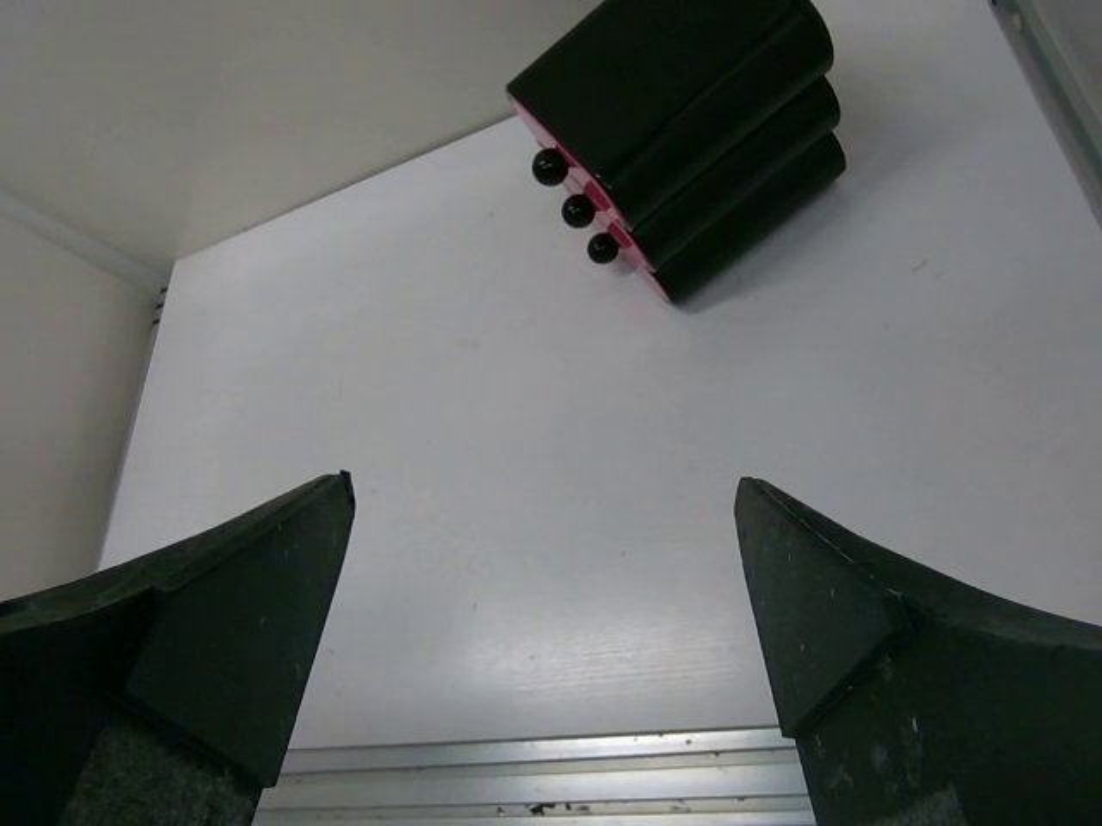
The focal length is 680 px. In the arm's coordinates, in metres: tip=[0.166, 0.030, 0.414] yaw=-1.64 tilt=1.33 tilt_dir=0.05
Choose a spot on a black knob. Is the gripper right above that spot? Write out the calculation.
Black knob: pixel (548, 164)
Where the gripper would land: (807, 650)
Offset right in the picture ≈ -0.127 m
Offset up in the picture ≈ 0.358 m
Picture right, in the arm's axes = (cos(yaw), sin(yaw)) = (cos(-1.64), sin(-1.64)) = (-0.069, -0.998)
Picture up, in the arm's axes = (-sin(yaw), cos(yaw)) = (0.998, -0.069)
Move = offset right * picture right + offset up * picture up = -0.127 * (-0.069, -0.998) + 0.358 * (0.998, -0.069) = (0.366, 0.102) m
New position = tip + move = (0.166, 0.030) + (0.366, 0.102) = (0.532, 0.132) m
Length of the move = sqrt(0.366^2 + 0.102^2) = 0.380 m
Lined up (within 0.02 m)? 0.380 >= 0.02, so no
